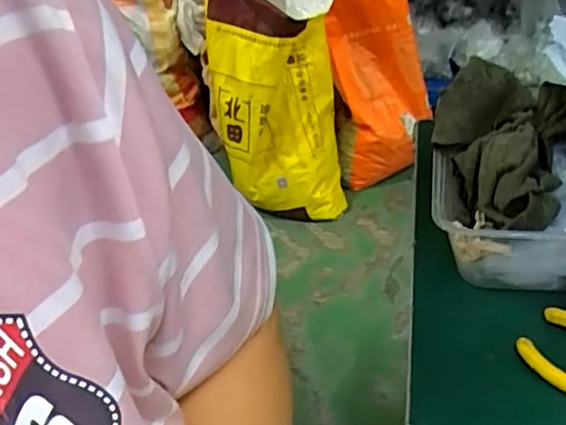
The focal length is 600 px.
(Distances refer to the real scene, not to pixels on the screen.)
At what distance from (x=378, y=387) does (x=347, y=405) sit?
75mm

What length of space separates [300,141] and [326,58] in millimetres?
327

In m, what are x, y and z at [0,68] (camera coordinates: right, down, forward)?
(-0.071, -0.036, 0.166)

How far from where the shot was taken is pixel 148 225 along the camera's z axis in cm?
19.7

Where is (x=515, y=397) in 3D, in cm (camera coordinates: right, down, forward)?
(12.2, 9.7, 29.6)

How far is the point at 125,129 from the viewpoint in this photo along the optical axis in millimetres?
190

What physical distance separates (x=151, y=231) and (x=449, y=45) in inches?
89.23

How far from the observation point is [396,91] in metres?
1.910

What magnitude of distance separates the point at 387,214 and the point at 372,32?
599mm

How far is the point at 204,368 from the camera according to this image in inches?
10.22

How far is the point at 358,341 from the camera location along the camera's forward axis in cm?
130.1

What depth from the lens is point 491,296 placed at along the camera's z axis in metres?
0.357

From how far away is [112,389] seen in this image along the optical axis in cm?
17.9

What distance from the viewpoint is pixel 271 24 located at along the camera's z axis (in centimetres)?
157.5

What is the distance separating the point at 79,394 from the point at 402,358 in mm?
1083

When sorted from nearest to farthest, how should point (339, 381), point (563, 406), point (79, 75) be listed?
point (79, 75)
point (563, 406)
point (339, 381)

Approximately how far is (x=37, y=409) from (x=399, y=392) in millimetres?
1045

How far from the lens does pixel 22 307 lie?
0.162m

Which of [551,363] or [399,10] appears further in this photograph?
[399,10]

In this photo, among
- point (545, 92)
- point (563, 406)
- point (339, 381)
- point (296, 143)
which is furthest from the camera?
point (296, 143)

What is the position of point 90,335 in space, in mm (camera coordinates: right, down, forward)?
(-54, 35, 176)

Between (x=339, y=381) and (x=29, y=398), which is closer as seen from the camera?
(x=29, y=398)

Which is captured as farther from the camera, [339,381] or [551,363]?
[339,381]
